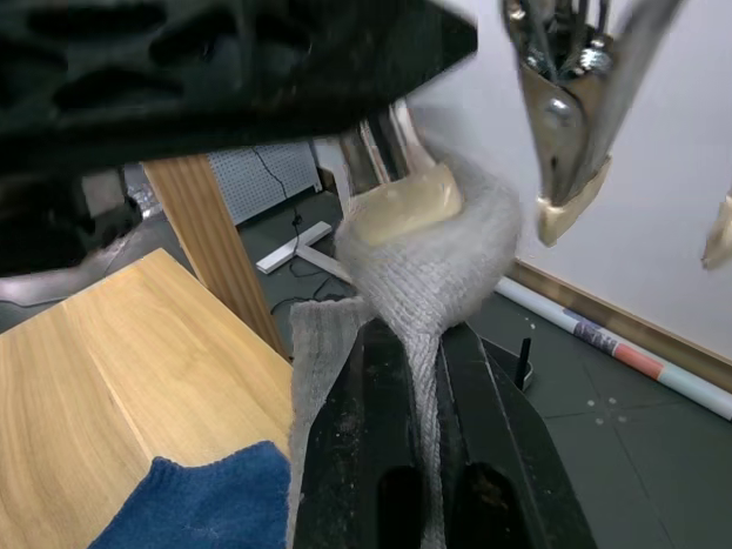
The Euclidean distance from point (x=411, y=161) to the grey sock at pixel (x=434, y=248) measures 17 mm.
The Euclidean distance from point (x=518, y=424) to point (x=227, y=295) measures 429 mm.
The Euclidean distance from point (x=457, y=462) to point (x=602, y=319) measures 1137 mm.
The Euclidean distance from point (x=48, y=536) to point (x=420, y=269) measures 301 mm.
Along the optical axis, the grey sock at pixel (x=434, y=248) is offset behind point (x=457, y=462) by 24 mm.
